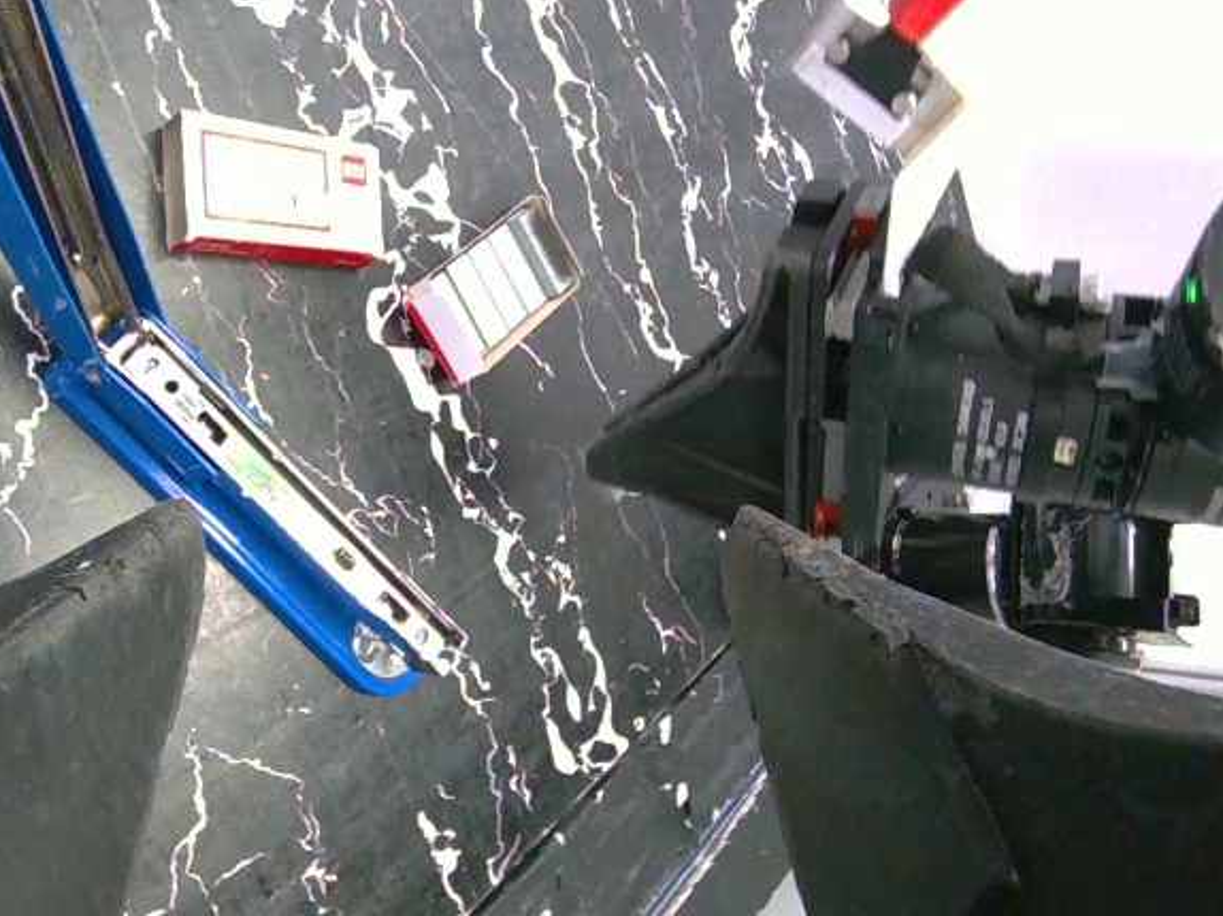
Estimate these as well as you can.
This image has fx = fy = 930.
Prompt: I'm curious how wide the red-and-white box seen at x=269, y=186 is.
(a) 1.8 cm (b) 4.0 cm
Response: (b) 4.0 cm

Prompt: Tell me the distance from the viewpoint to the red-and-white box seen at x=269, y=186.
(a) 51.6 cm (b) 174.8 cm (c) 28.0 cm (d) 95.0 cm
Response: (c) 28.0 cm

